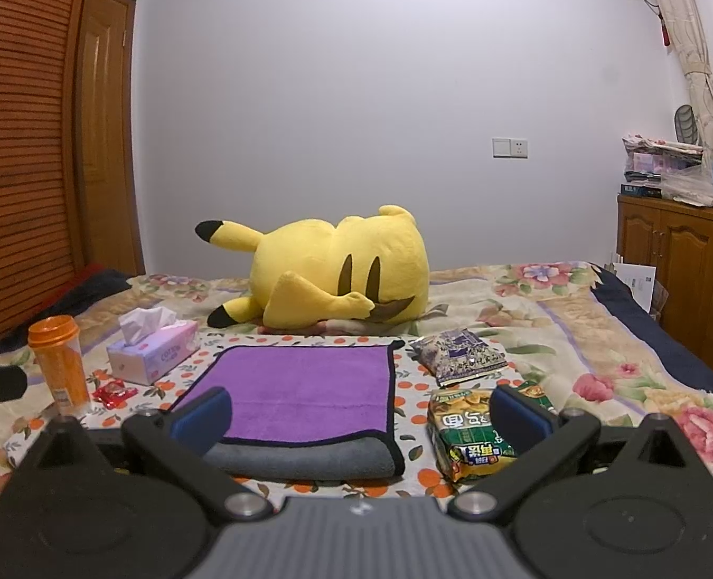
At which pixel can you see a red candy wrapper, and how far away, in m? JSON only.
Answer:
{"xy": [113, 392], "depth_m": 0.483}

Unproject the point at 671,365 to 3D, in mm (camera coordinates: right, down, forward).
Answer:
(550, 130, 510)

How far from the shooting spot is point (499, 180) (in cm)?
169.0

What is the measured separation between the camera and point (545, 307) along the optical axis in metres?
0.838

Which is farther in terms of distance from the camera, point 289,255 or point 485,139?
point 485,139

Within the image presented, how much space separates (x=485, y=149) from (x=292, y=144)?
91.0 cm

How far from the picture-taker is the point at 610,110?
4.902ft

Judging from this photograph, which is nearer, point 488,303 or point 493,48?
point 488,303

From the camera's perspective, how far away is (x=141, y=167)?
189.0cm

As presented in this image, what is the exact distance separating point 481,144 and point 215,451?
67.06 inches

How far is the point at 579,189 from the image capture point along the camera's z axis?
1632 mm

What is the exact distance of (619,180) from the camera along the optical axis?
5.179ft

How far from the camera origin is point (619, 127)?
150.6cm

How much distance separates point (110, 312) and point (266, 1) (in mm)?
1715

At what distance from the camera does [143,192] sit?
1.929 metres

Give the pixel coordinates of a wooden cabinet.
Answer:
(704,274)

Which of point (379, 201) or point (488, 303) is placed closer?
point (488, 303)

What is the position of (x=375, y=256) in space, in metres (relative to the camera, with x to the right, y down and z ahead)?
(0.037, -0.064, 0.762)

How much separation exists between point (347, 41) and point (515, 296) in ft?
4.761
